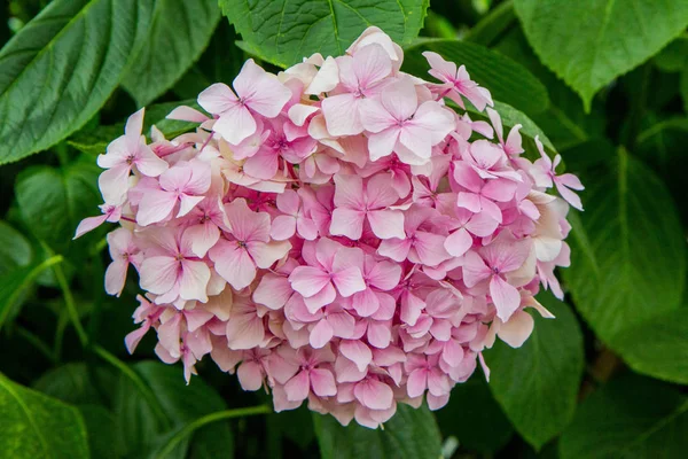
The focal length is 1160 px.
the magenta petal located at (503, 297) z-depth:
36.9 cm
max dimension of the pink flower petal located at (233, 263):
1.6 cm
measured depth of the pink flower petal located at (233, 263):
35.7 cm
